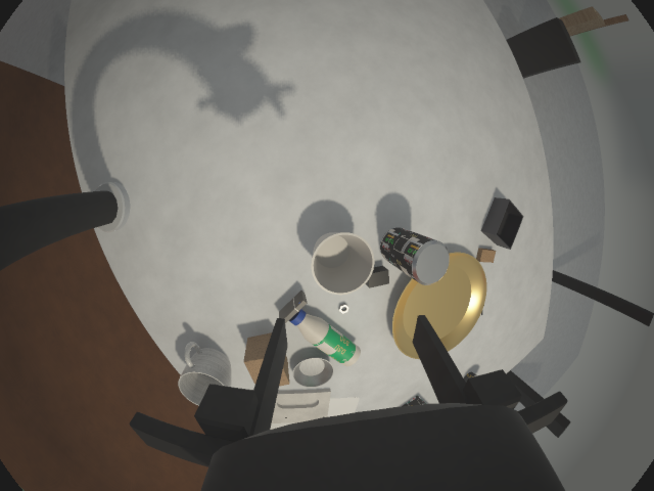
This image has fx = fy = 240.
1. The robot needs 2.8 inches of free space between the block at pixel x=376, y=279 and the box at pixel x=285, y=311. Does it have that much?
Yes
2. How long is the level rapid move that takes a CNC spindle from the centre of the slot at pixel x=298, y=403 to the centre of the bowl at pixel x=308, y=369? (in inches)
4.5
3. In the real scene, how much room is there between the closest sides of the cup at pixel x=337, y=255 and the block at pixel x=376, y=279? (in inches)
1.2
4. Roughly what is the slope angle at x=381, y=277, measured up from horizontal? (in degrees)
1
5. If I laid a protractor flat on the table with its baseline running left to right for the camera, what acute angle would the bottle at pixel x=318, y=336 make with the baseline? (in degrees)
46
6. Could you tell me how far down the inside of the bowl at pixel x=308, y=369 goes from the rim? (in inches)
0.8
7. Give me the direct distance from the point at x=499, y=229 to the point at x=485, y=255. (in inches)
3.1
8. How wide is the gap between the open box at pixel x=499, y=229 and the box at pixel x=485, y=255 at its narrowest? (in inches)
0.6
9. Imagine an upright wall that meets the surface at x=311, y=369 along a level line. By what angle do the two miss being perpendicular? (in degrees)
1
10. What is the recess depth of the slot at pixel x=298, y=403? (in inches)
0.4
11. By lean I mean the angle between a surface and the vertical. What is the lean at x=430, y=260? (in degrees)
90
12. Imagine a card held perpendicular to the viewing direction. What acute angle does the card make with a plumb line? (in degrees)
73
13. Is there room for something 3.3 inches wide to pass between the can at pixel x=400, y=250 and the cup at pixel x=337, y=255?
No
